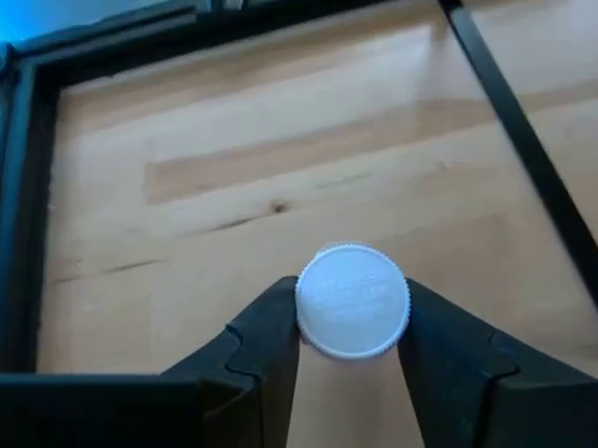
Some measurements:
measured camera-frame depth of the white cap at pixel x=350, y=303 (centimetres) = 9
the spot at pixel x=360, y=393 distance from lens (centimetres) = 14
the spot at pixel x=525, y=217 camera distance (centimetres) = 16
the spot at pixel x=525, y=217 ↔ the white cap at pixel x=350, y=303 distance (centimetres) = 11
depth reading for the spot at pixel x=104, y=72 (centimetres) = 23
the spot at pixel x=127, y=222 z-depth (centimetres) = 19
